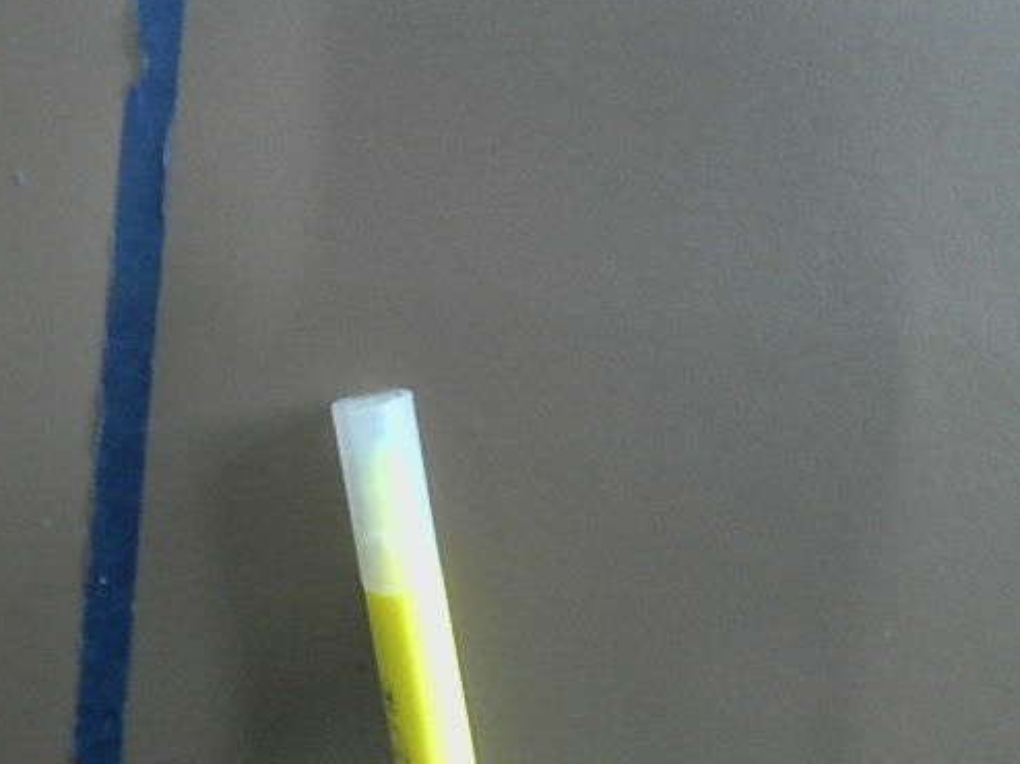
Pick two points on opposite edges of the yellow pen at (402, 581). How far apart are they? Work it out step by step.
Physical span ≈ 1.4 cm
Edges: (365, 588), (440, 575)
Apparent span = √((440 − 365)² + (588 − 575)²) = 76 px
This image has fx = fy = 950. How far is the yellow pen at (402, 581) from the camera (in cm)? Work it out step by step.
Depth = focal length × physical span ÷ apparent span = 950 × 1.4 ÷ 76 = 17.5 cm
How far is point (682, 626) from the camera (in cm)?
19.1
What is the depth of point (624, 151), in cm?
18.8
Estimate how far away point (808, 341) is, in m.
0.190
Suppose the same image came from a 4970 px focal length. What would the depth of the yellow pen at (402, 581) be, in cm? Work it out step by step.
Depth = focal length × physical span ÷ apparent span = 4970 × 1.4 ÷ 76 = 91.6 cm
